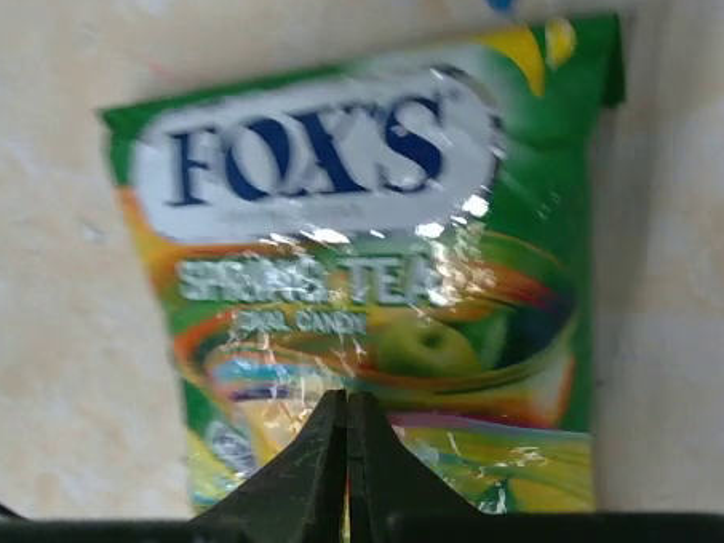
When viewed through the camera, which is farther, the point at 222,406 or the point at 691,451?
the point at 222,406

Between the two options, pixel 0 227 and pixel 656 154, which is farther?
pixel 0 227

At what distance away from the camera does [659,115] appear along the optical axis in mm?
130

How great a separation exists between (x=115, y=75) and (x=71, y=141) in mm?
33

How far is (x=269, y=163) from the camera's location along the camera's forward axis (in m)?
0.143

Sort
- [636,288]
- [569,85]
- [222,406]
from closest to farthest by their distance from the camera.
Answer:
1. [569,85]
2. [636,288]
3. [222,406]

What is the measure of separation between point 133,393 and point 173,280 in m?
0.095

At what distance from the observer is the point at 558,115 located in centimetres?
11.9

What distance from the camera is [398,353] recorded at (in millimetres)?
140

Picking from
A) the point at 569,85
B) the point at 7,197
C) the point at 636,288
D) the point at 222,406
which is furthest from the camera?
the point at 7,197

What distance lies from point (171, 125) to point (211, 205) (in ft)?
0.072

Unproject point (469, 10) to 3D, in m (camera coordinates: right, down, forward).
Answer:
(0.024, -0.058, 0.143)

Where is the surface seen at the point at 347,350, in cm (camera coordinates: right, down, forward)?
(-0.3, 1.9, 14.5)

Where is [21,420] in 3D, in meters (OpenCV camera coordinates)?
(-0.155, 0.068, 0.280)

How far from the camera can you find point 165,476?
24.0 centimetres

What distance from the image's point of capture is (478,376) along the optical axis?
13.5cm

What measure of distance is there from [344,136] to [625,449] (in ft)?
0.329

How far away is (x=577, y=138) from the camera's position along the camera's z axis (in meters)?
0.119

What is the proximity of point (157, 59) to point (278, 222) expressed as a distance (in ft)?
0.261

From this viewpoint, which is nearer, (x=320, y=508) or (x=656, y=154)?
(x=320, y=508)

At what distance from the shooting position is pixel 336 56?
0.161 meters

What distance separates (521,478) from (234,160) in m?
0.098

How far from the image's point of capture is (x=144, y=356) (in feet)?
0.747
